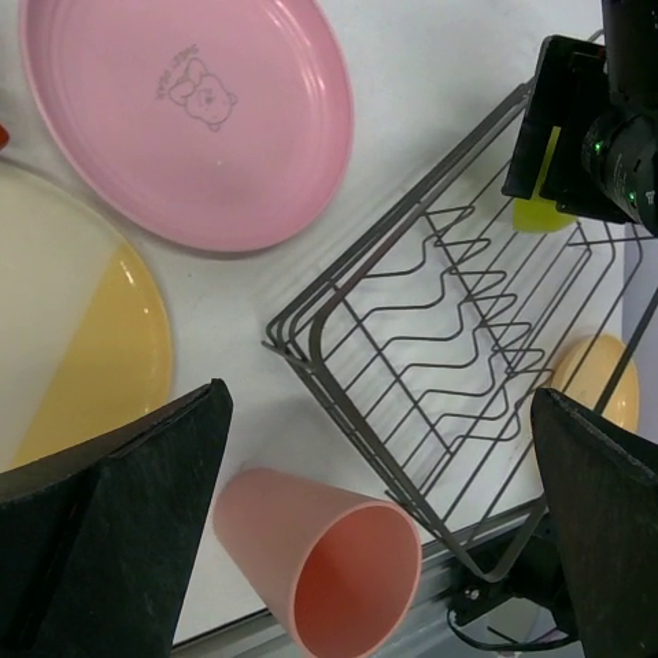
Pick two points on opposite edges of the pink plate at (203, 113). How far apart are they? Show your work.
Physical size: about 19.0 cm
Opposite edges: (50, 126), (351, 126)
Apparent size = 351 - 50 = 301 px
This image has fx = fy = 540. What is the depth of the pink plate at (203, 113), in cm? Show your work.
Depth = focal length * physical size / apparent size = 540 * 19.0 / 301 = 34.1 cm
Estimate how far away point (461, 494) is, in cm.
52.4
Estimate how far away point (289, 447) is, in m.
0.398
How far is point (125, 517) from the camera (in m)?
0.094
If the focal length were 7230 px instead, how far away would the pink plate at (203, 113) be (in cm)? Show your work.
Depth = focal length * physical size / apparent size = 7230 * 19.0 / 301 = 456.4 cm
